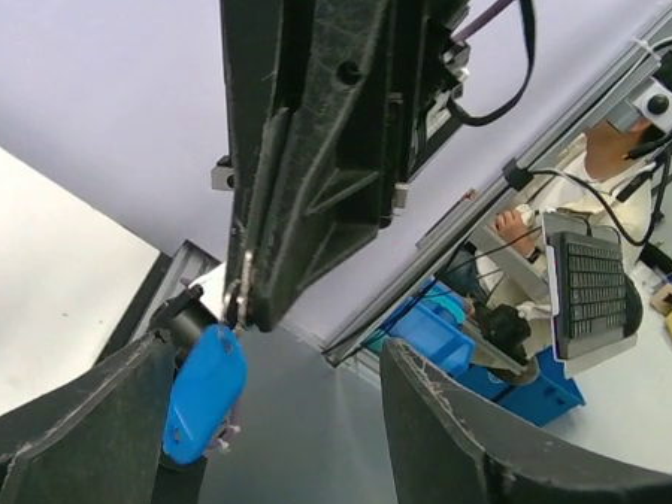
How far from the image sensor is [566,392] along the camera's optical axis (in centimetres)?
246.5

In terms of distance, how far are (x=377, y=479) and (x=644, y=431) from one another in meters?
1.983

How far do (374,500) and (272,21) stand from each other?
716 mm

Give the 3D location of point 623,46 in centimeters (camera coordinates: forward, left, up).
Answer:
(71.4, -33.2, 23.8)

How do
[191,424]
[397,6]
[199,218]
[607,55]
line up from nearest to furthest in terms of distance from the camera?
[191,424] → [397,6] → [607,55] → [199,218]

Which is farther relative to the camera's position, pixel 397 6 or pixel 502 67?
pixel 502 67

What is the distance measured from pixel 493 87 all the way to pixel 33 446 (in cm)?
75.2

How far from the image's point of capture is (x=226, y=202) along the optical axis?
872 mm

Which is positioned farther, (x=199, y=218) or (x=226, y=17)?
(x=199, y=218)

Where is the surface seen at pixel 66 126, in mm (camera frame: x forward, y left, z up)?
(818, 385, 180)

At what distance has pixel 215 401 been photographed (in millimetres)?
157

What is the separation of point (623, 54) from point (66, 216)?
714 mm

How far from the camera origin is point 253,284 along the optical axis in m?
0.165

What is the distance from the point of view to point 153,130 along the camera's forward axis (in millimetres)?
818

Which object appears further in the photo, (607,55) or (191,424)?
(607,55)

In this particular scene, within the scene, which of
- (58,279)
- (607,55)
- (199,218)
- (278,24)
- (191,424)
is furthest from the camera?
(199,218)

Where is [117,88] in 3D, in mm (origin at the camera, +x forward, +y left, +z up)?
(791, 300, 224)

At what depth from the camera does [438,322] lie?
3.768 feet

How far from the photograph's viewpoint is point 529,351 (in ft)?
5.017

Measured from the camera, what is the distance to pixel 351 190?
20.3 centimetres

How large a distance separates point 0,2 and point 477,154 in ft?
2.138

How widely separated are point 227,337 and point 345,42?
0.096m

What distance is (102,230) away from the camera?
2.578 ft
